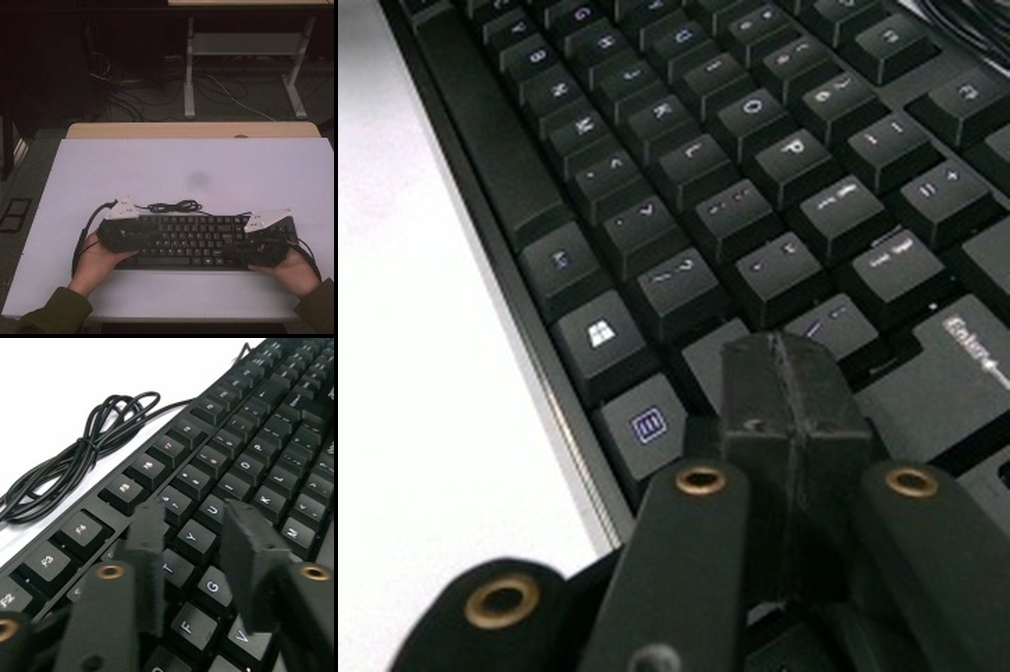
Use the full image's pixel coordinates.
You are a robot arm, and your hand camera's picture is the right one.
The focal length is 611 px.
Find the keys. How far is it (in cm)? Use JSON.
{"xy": [776, 169], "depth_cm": 13.9}
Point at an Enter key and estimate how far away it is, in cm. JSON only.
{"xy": [972, 365], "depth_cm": 10.7}
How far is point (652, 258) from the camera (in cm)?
13.7
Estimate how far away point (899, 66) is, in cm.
15.0
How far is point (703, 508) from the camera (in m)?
0.064
